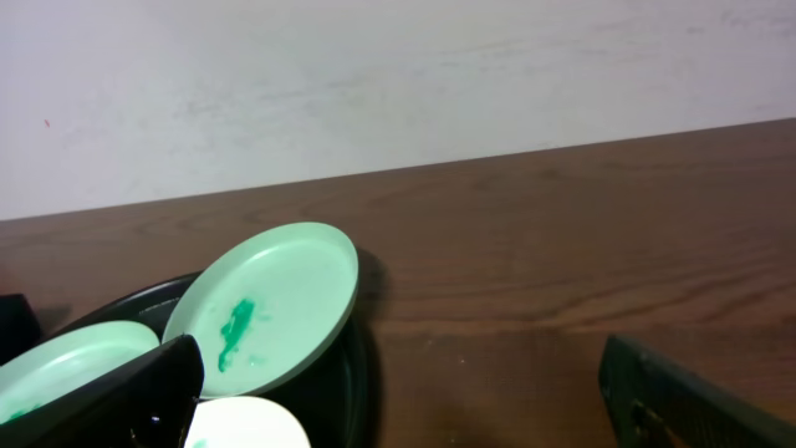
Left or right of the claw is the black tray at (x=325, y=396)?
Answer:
left
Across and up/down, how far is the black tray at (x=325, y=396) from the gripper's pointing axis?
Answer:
left 5.0cm, down 15.8cm
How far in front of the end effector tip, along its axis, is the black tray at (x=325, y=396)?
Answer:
13.5cm
